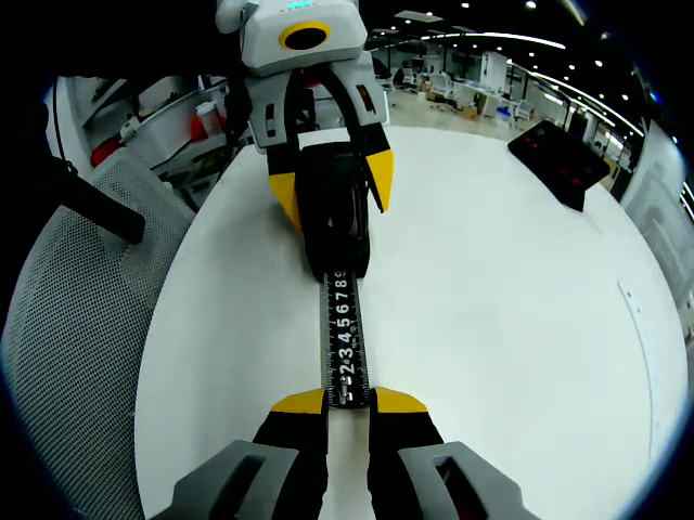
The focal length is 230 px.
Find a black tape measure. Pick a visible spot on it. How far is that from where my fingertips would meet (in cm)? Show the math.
Where the fingertips would meet: pixel (355, 380), depth ≈ 12.5 cm
Black tape measure: pixel (345, 356), depth ≈ 12.7 cm
Forward = object depth − fingertip depth = 12.7 − 12.5 = 0.2 cm
Right of the fingertips ≈ -0.6 cm
Down from the fingertips ≈ -1.5 cm
Straight-line distance = √(forward² + right² + down²) = √(0.2² + (-0.6)² + (-1.5)²) = 1.6 cm
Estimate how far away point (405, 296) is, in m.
0.16
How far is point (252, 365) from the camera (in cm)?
13.8
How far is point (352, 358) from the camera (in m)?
0.13
